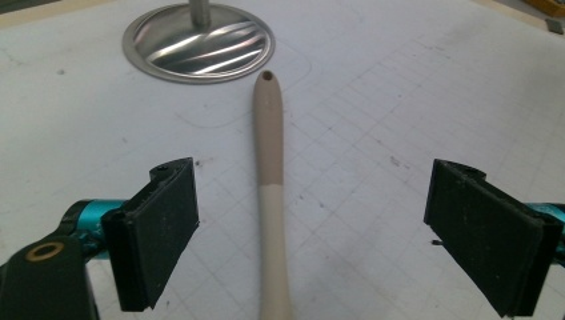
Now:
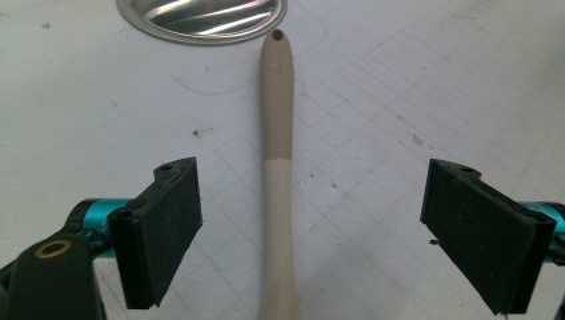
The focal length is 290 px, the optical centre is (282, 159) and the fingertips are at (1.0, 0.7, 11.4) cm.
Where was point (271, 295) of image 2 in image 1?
[267, 302]
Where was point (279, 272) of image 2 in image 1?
[274, 282]
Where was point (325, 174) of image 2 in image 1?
[313, 195]
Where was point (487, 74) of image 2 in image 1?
[455, 98]
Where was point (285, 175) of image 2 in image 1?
[278, 197]
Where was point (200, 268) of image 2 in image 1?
[206, 283]
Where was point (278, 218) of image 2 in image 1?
[273, 236]
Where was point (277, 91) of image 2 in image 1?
[269, 123]
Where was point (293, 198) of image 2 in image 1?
[286, 217]
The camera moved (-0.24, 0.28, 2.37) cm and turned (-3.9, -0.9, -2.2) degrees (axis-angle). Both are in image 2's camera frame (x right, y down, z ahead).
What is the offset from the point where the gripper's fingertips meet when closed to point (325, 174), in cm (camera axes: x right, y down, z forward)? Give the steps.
Match in image 1: (313, 195)
Lens distortion: small
Corrected for the turn = (313, 195) rotated by (3.9, 0.9, 2.2) degrees = (316, 176)
Disparity in x = 316 - 325 = -9 px, too small to triangulate
Depth by eye ≈ 17.4 cm
Right of the camera = (x - centre x) × depth / focal length = (325 - 282) × 17.4 / 290 = 2.6 cm
Down from the camera = (y - centre y) × depth / focal length = (174 - 159) × 17.4 / 290 = 0.9 cm
From the fingertips = (right, down, depth) - fingertips = (2.6, 0.9, 17.4) - (1.0, 0.7, 11.4) = (1.6, 0.2, 6.0) cm
Between the fingers? no
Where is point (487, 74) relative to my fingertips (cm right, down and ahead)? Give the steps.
Match in image 1: (455, 98)
Lens distortion: small
Corrected for the turn = (455, 98) rotated by (3.9, 0.9, 2.2) degrees = (467, 83)
Disparity in x = 467 - 487 = -20 px
Pixels from centre = 467 - 282 = 185 px
Depth = (focal length × move right - pixels from centre × move ahead) / disparity = (290 × (-0.24) - 185 × 2.37) / (-20) = (-69.6 - 438.45) / (-20) = -508.05 / (-20) = 25.4 cm
Right of the camera ≈ 18.1 cm
Down from the camera ≈ -7.6 cm
From the fingertips = (right, down, depth) - fingertips = (18.1, -7.6, 25.4) - (1.0, 0.7, 11.4) = (17.1, -8.3, 14.0) cm
Between the fingers? no
